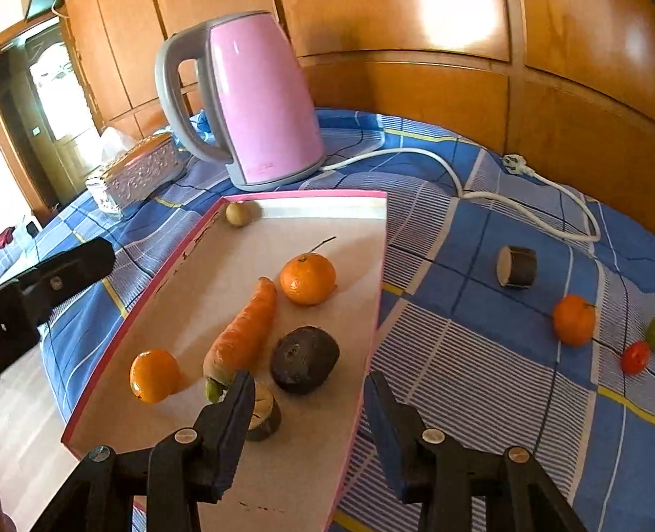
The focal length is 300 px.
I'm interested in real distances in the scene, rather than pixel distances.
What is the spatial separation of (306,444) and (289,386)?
0.04m

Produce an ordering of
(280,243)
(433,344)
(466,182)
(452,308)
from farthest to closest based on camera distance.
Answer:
(466,182), (280,243), (452,308), (433,344)

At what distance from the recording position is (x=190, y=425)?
6.13 inches

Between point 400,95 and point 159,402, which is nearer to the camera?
point 159,402

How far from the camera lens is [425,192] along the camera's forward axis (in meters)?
0.29

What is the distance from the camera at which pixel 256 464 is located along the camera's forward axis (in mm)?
136

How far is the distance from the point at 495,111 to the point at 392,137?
169 millimetres

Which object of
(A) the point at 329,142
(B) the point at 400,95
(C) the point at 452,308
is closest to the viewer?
(C) the point at 452,308

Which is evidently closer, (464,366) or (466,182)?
(464,366)

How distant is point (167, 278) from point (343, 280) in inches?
6.08

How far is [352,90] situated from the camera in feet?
1.46

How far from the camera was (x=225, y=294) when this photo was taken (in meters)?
0.24

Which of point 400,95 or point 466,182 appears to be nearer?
point 466,182

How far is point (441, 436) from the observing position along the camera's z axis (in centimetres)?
7.1

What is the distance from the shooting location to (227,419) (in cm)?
7.7

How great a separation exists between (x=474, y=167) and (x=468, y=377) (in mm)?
288

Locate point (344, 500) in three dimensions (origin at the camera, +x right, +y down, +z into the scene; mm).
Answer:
(11, 119, 120)

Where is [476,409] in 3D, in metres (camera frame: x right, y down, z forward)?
(0.092, 0.083, 0.150)

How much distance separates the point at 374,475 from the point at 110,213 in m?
0.56

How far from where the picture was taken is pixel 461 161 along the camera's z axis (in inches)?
14.44

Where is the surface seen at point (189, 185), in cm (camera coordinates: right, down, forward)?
(-22.7, -13.9, 45.3)

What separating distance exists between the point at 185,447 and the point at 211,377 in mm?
101

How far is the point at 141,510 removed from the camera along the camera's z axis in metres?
0.11
